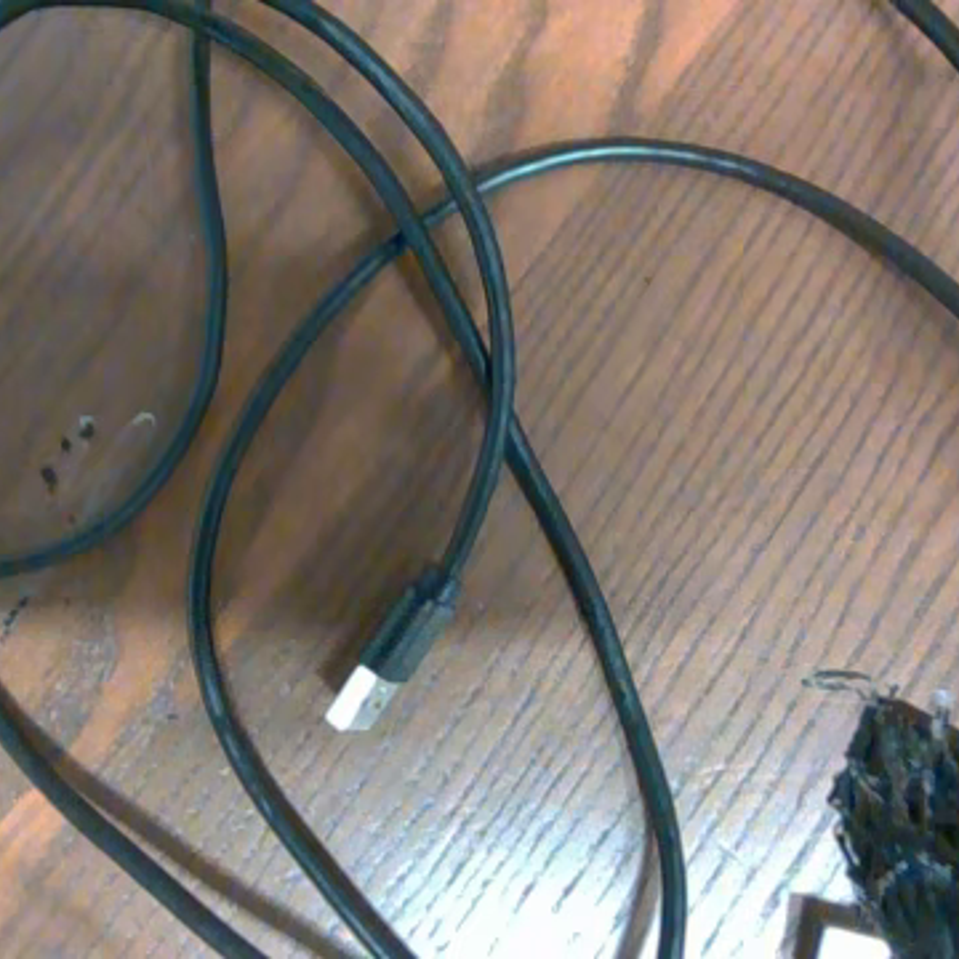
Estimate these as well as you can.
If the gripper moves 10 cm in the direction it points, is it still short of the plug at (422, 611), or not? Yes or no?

No.

